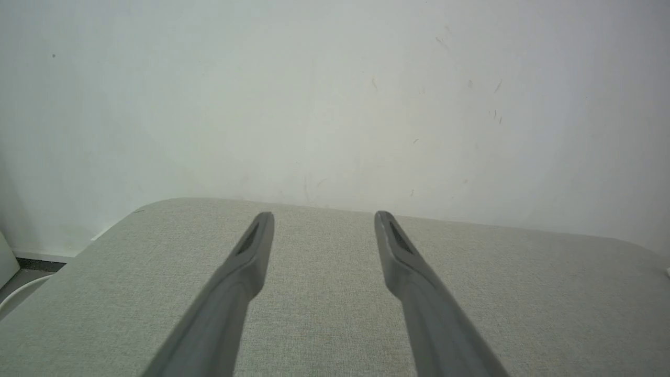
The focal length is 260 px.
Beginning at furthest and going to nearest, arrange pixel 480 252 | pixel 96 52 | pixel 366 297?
1. pixel 96 52
2. pixel 480 252
3. pixel 366 297

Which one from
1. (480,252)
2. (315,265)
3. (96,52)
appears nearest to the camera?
(315,265)

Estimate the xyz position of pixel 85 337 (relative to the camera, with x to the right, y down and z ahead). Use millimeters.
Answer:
(-224, 141, 218)

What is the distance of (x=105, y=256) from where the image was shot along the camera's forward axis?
1.034 feet

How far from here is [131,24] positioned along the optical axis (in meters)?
0.45

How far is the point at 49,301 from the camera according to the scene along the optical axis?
24.9 cm

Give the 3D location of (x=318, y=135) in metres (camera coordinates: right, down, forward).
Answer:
(-0.032, -0.099, 0.560)

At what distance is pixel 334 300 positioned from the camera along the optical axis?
0.906 ft

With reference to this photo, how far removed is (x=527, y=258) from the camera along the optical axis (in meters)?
0.39

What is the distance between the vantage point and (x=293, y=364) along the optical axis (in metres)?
0.21

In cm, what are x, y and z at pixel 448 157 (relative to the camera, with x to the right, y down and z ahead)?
(27.0, -5.5, 59.7)

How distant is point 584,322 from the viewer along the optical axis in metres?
0.28

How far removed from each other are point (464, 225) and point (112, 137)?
74.1 centimetres

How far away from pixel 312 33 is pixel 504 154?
0.51m

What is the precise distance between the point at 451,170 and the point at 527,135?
187 mm

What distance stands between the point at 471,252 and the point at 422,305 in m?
0.38

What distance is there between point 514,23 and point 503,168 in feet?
1.03

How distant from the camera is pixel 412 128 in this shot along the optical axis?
56.2 cm

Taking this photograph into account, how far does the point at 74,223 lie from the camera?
0.63 meters

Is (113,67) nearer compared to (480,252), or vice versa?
(480,252)

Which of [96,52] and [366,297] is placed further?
[96,52]

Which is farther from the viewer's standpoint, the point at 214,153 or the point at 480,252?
the point at 214,153

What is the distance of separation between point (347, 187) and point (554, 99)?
50.0 centimetres
